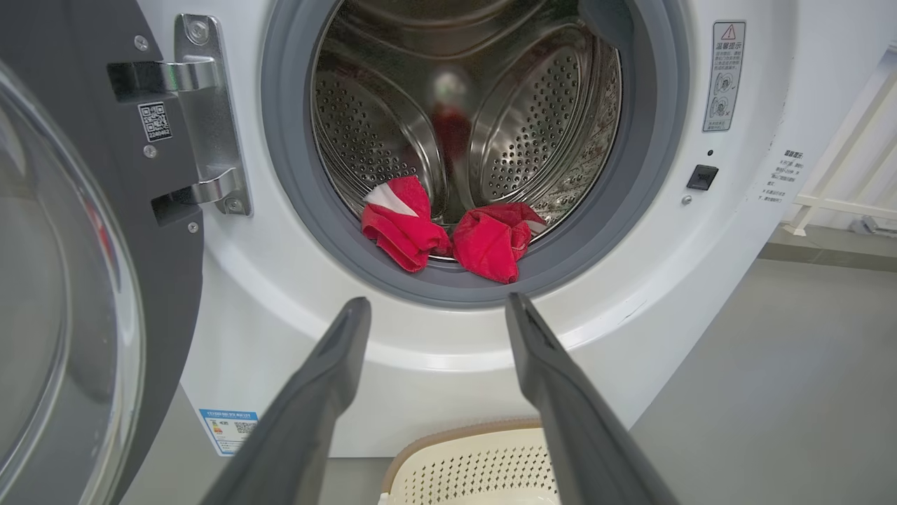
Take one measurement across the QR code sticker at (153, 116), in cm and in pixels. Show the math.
Physical size ≈ 1.9 cm
Opposite edges: (150, 103), (159, 139)
Size in the image = √((159 - 150)² + (139 - 103)²) = 37 px
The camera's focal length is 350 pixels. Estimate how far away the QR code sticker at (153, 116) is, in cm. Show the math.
Distance = focal length × physical size / size in the image = 350 × 1.9 / 37 = 18.0 cm
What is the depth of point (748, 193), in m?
0.278
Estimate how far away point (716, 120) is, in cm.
25.8
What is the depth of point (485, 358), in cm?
37.3
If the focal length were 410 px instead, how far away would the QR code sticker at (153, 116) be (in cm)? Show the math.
Distance = focal length × physical size / size in the image = 410 × 1.9 / 37 = 21.1 cm
